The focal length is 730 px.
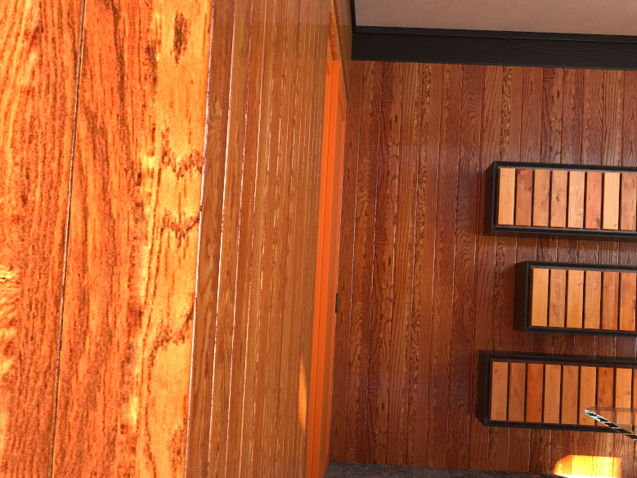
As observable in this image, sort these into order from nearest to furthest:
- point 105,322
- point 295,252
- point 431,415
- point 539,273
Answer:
point 105,322, point 295,252, point 539,273, point 431,415

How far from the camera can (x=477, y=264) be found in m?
4.21

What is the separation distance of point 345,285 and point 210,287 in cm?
338

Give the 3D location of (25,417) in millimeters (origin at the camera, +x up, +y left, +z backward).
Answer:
(-204, 332, -835)

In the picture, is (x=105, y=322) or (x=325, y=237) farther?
(x=325, y=237)

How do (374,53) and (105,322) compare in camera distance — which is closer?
(105,322)

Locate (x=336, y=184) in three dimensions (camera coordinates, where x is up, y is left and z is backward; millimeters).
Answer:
(292, -97, -3883)

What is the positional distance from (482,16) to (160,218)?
365 centimetres

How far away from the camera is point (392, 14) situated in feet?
13.6

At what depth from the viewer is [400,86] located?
433cm

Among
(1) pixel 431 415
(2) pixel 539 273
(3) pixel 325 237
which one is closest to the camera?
(3) pixel 325 237

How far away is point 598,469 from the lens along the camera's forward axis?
13.3 feet

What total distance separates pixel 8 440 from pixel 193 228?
1.04ft

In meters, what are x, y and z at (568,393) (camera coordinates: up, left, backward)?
(-0.83, -1.34, -3.80)

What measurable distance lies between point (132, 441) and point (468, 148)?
12.1 feet

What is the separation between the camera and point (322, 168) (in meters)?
3.27

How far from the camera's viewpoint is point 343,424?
165 inches

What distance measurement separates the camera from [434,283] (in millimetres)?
4219

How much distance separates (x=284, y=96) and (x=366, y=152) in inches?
112

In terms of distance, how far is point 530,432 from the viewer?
4.11 m

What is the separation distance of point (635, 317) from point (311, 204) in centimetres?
245

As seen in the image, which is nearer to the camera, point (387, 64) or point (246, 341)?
point (246, 341)

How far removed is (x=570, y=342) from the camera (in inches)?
163
